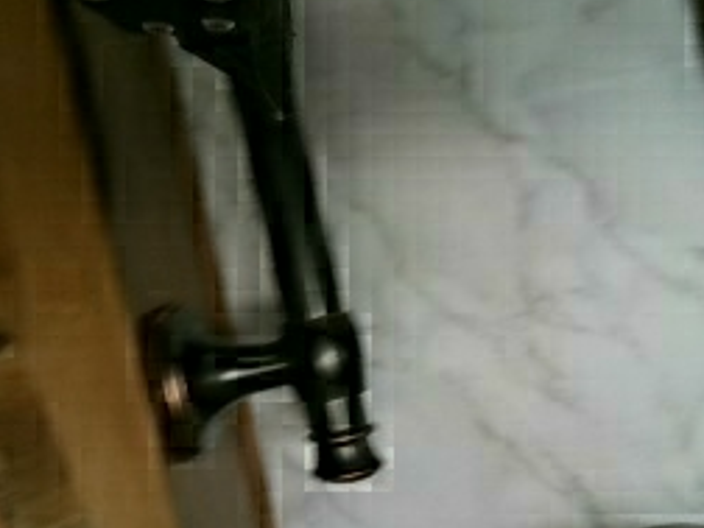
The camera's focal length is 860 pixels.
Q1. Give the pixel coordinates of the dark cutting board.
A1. not in this picture

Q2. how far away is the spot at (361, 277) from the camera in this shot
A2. 14.3 inches

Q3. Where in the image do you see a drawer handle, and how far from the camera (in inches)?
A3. (289, 236), 11.1 inches

